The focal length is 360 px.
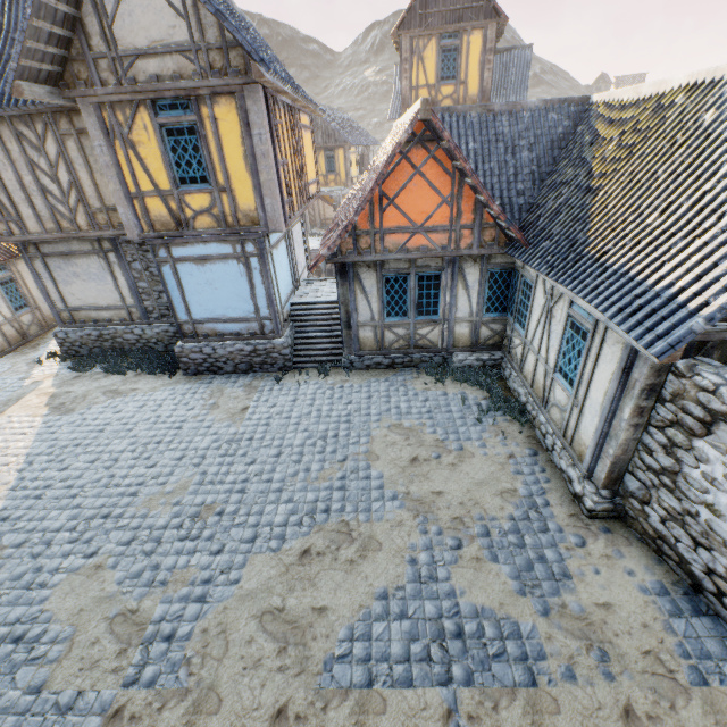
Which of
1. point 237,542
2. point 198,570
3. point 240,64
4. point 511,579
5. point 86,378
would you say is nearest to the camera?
point 511,579

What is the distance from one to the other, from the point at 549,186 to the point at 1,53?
13.5 meters

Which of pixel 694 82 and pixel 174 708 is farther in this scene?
pixel 694 82

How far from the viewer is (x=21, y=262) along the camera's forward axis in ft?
45.6

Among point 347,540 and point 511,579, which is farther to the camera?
point 347,540

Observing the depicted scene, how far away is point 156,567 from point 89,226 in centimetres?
935

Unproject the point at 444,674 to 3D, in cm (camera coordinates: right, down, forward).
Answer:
(101, 388, 454)

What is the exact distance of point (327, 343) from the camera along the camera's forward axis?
11422 mm

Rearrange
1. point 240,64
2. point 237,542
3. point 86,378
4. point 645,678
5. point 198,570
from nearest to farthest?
point 645,678 < point 198,570 < point 237,542 < point 240,64 < point 86,378

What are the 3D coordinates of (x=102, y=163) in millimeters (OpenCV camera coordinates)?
(-6147, -4727, 8570)

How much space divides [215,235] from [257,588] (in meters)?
7.95

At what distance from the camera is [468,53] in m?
16.3

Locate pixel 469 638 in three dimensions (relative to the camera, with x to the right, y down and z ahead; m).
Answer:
(1.41, 3.67, 4.84)

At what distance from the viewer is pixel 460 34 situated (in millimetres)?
15984

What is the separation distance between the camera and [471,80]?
54.9 ft

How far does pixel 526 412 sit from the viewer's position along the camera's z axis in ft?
27.8

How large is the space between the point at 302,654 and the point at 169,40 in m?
11.2

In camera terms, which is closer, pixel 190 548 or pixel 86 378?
pixel 190 548

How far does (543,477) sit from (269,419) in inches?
245

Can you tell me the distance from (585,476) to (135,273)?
13.1m

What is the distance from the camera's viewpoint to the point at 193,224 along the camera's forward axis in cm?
924

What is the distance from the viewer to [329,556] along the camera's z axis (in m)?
5.95

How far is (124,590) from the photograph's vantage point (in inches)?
223
